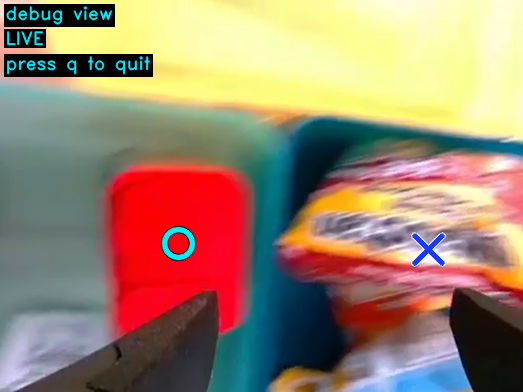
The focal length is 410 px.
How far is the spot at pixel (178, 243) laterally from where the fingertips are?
0.052 metres left.
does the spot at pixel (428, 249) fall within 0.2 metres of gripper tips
Yes.
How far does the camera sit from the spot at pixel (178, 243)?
0.143 metres.
